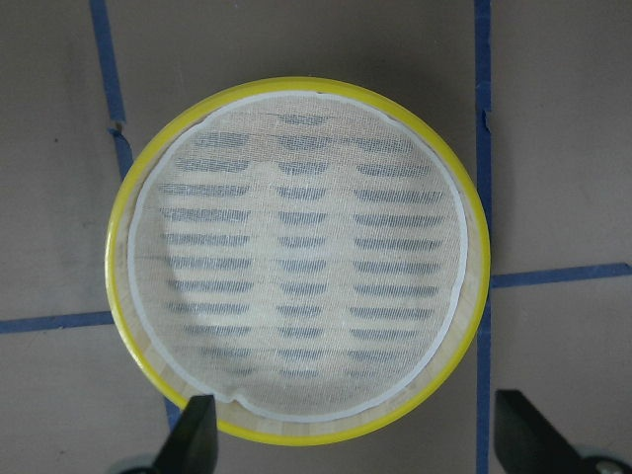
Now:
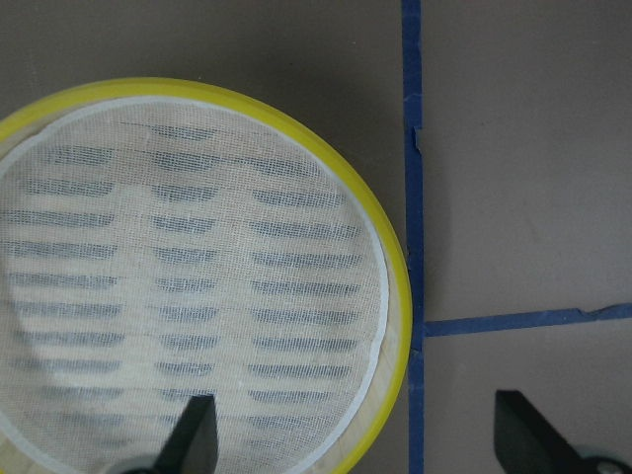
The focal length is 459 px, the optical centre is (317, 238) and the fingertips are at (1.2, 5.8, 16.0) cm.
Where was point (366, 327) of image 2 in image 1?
[447, 275]
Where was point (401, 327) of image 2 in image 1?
[481, 271]
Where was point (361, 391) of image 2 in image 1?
[444, 328]
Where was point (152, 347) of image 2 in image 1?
[275, 292]
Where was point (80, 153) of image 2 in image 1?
[225, 138]
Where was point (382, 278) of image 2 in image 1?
[462, 234]
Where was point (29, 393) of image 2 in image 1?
[178, 330]
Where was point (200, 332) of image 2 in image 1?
[313, 280]
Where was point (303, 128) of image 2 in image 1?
[403, 109]
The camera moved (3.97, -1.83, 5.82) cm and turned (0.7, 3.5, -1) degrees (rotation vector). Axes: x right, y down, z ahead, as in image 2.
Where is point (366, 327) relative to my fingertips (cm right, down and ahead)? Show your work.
In image 1: (447, 275)
Lens distortion: small
Corrected for the turn = (447, 275) rotated by (-0.7, -3.5, 1) degrees = (417, 282)
Disparity in x = 417 - 366 = 51 px
Pixels from centre = 417 - 317 = 100 px
Depth = (focal length · move right - pixels from centre · move ahead) / disparity = (459 · 3.97 - 100 · 5.82) / 51 = (1822.23 - 582) / 51 = 1240.23 / 51 = 24.3 cm
Right of the camera = (x - centre x) · depth / focal length = (366 - 317) · 24.3 / 459 = 2.6 cm
Down from the camera = (y - centre y) · depth / focal length = (327 - 238) · 24.3 / 459 = 4.7 cm
From the fingertips = (right, down, depth) - fingertips = (2.6, 4.7, 24.3) - (1.2, 5.8, 16.0) = (1.4, -1.1, 8.3) cm
Would the fingertips close on that exact spot? no
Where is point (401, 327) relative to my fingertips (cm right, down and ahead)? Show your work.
In image 1: (481, 271)
Lens distortion: small
Corrected for the turn = (481, 271) rotated by (-0.7, -3.5, 1) degrees = (450, 279)
Disparity in x = 450 - 401 = 49 px
Pixels from centre = 450 - 317 = 133 px
Depth = (focal length · move right - pixels from centre · move ahead) / disparity = (459 · 3.97 - 133 · 5.82) / 49 = (1822.23 - 774.06) / 49 = 1048.17 / 49 = 21.4 cm
Right of the camera = (x - centre x) · depth / focal length = (401 - 317) · 21.4 / 459 = 3.9 cm
Down from the camera = (y - centre y) · depth / focal length = (327 - 238) · 21.4 / 459 = 4.1 cm
From the fingertips = (right, down, depth) - fingertips = (3.9, 4.1, 21.4) - (1.2, 5.8, 16.0) = (2.7, -1.7, 5.4) cm
Would the fingertips close on that exact spot? no
